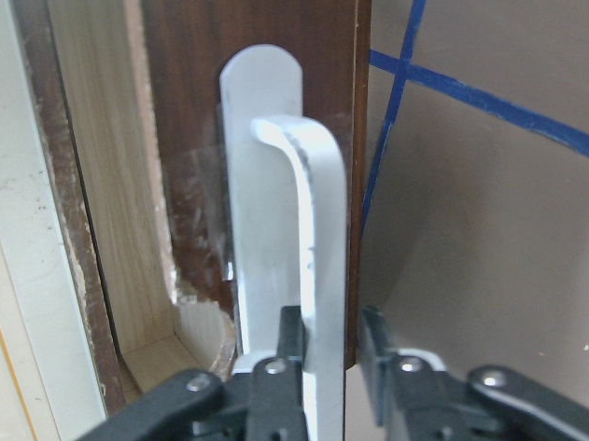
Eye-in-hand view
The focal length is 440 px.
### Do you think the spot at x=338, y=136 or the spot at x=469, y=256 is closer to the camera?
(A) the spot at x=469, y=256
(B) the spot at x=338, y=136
(B) the spot at x=338, y=136

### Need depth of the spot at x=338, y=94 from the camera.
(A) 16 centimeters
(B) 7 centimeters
(A) 16 centimeters

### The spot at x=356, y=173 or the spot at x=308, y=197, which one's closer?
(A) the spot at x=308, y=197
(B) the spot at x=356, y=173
(A) the spot at x=308, y=197

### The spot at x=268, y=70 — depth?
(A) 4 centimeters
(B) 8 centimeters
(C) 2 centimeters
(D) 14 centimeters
(D) 14 centimeters

